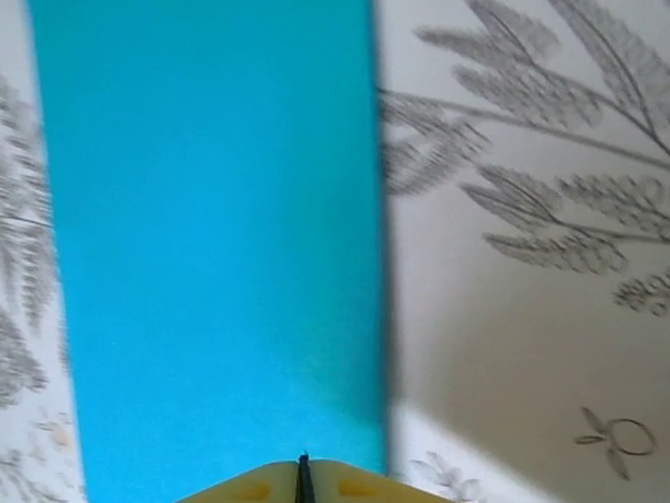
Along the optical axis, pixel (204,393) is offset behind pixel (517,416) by 4.4 cm.
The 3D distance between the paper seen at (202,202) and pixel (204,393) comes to 4.7 cm.
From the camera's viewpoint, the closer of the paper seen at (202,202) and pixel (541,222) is pixel (541,222).
